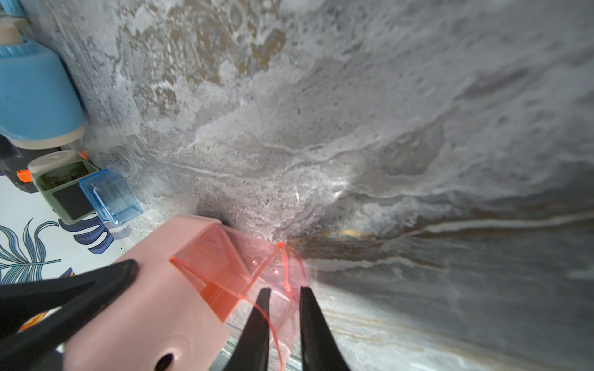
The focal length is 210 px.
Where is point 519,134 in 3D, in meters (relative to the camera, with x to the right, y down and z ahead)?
(0.047, -0.009, 0.042)

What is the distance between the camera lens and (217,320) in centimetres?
10.4

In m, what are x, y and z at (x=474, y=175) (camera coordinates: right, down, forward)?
(0.044, -0.001, 0.049)

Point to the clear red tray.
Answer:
(225,266)

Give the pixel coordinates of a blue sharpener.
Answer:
[31, 93]

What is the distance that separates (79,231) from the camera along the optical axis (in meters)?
0.55

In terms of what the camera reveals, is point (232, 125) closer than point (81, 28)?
Yes

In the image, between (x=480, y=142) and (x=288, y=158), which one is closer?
(x=480, y=142)

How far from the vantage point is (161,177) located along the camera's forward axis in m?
0.16

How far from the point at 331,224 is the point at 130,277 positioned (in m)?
0.10

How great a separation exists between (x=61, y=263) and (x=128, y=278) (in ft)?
2.25

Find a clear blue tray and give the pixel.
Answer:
[110,195]

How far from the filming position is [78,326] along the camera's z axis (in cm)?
8.1

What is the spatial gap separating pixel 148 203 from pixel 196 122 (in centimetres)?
15.7

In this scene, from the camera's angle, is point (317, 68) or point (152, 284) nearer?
point (317, 68)

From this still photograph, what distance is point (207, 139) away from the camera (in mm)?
104

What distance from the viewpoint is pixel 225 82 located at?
81mm

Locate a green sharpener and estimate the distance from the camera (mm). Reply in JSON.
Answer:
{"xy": [64, 183], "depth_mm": 263}

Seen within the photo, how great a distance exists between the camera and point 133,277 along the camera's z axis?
9.8 cm

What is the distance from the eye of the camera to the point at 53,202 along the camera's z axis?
0.799 ft

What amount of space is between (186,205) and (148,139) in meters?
0.05
